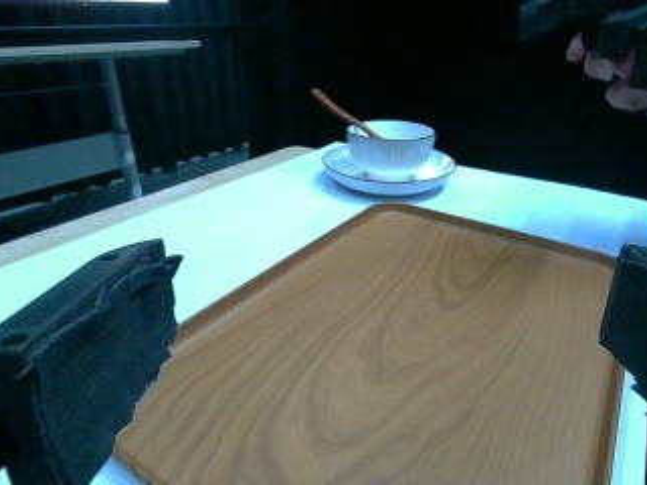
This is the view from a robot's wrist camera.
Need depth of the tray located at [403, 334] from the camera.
31.4 cm
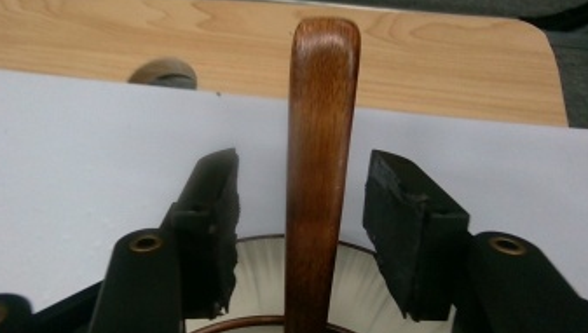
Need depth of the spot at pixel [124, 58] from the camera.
26.3 cm
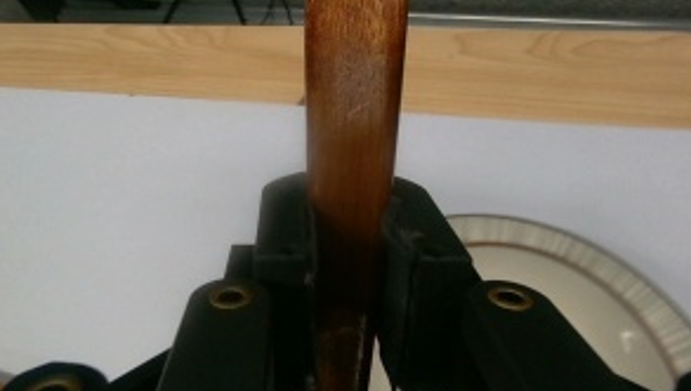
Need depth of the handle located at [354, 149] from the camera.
7.7 cm
